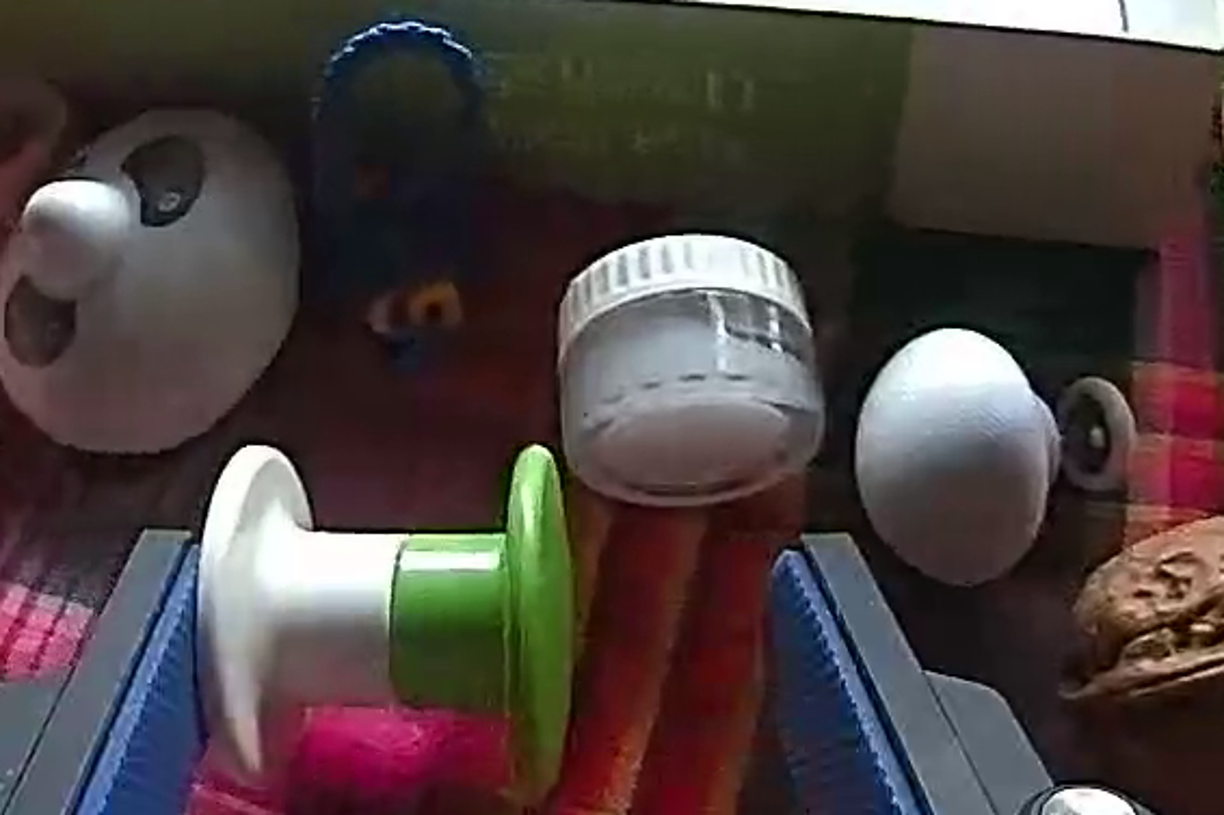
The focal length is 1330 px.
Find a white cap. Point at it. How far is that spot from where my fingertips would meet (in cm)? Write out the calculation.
Where the fingertips would meet: at (494, 598), depth ~ 12.9 cm
White cap: at (643, 269), depth ~ 13.3 cm
Ahead = object depth - fingertip depth = 13.3 - 12.9 = 0.4 cm
Right of the fingertips ~ 1.5 cm
Down from the fingertips ~ -3.3 cm
Distance = sqrt(ahead**2 + right**2 + down**2) = sqrt(0.4**2 + 1.5**2 + (-3.3)**2) = 3.6 cm
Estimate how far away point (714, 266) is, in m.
0.13
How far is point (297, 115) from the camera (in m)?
0.17
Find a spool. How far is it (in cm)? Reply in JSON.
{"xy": [306, 610], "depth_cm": 11.3}
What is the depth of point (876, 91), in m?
0.15
